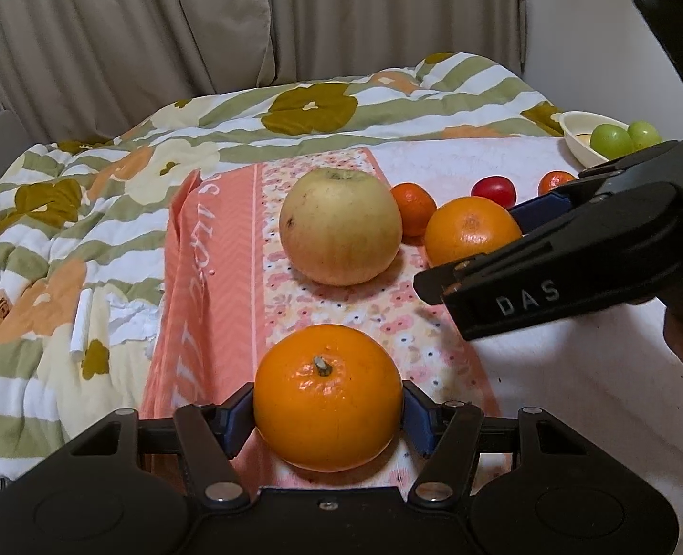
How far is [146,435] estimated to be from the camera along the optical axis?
0.08 metres

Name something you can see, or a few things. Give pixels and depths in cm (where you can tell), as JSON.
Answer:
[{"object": "white bowl", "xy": [573, 134]}, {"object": "pink flowered cloth", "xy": [220, 263], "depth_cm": 24.5}]

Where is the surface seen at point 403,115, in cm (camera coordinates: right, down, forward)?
(15.2, -39.8, 79.9)

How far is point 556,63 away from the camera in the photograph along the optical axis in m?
1.01

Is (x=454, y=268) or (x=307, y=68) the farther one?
(x=307, y=68)

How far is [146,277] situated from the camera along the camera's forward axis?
546 mm

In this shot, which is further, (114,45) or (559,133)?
(114,45)

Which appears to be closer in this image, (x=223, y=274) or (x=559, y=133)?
(x=223, y=274)

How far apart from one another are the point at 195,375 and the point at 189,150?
0.84 metres

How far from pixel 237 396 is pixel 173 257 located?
4.45 inches

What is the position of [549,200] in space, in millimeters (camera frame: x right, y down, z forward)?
(119, -47, 177)

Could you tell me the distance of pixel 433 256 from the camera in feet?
0.63

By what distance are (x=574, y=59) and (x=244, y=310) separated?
1410 millimetres

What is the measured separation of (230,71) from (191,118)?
0.21 m

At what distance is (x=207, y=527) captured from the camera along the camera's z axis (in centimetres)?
4.7

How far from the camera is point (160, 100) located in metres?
1.11

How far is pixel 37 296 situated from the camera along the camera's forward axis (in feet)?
1.70

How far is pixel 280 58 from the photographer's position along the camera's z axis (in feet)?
3.55
